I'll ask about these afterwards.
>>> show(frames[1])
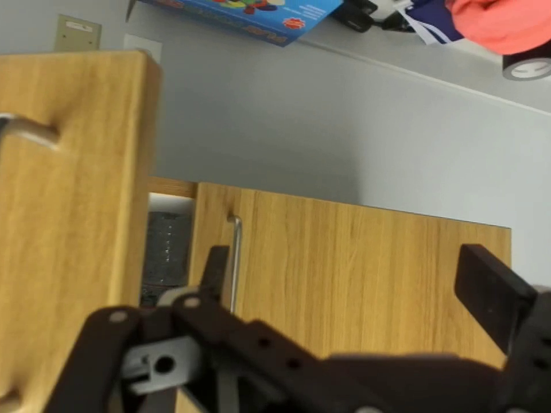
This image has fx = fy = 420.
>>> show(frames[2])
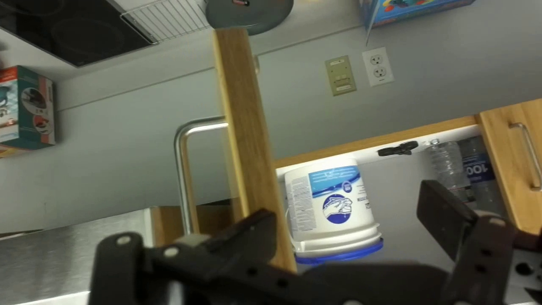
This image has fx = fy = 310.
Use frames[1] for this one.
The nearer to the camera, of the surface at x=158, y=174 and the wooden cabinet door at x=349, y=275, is the wooden cabinet door at x=349, y=275.
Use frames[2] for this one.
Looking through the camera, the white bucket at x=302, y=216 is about 610 millimetres away.
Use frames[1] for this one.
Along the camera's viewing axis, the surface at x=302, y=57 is 928 millimetres out.
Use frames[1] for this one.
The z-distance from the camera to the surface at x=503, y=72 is 989 millimetres.
